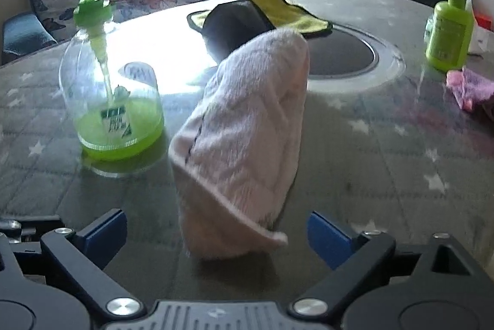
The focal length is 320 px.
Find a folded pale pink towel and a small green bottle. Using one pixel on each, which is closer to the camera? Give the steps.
Folded pale pink towel: pixel (247, 135), depth: about 21.6 cm
Small green bottle: pixel (448, 32), depth: about 35.9 cm
Comparison: 21.6 < 35.9
Answer: folded pale pink towel
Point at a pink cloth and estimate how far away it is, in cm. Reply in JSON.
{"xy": [487, 97], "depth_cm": 27.4}
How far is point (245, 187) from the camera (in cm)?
19.6
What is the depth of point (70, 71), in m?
0.237
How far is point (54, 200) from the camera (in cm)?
23.8
